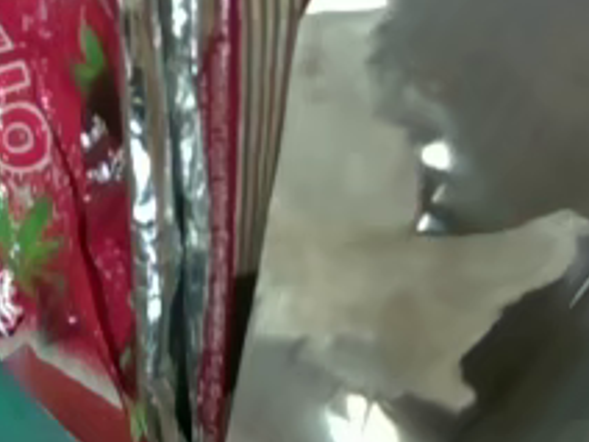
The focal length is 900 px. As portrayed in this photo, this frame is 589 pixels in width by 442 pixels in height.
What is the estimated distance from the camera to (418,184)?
1.014 ft

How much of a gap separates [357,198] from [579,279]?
75 millimetres

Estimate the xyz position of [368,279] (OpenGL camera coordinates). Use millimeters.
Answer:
(23, -19, -307)

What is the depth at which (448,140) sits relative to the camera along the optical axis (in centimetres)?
31.0

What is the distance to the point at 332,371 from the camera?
0.310 metres

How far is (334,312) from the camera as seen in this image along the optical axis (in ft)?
1.011

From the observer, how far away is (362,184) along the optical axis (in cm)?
30.8

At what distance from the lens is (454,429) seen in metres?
0.308

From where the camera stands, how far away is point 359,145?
0.310 meters

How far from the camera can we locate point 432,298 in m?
0.307

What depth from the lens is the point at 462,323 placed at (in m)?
0.307

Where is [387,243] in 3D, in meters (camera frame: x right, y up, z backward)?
(0.030, -0.007, -0.307)

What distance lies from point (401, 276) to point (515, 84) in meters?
0.074

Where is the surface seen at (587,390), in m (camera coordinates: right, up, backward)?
(0.093, -0.054, -0.304)
